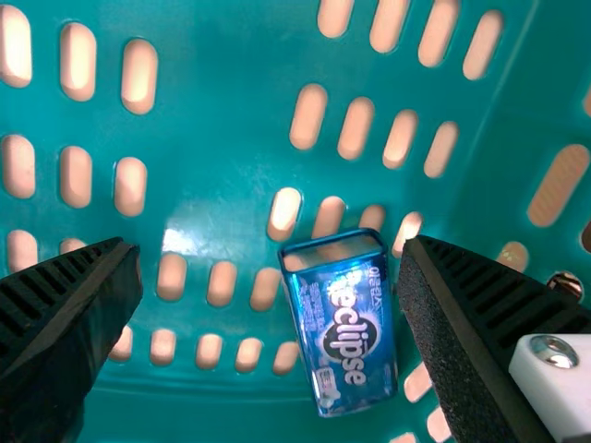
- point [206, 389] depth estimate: 17.0 cm
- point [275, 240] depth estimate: 14.5 cm
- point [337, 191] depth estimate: 14.0 cm
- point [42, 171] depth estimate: 12.3 cm
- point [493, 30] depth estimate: 12.4 cm
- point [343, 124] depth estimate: 13.0 cm
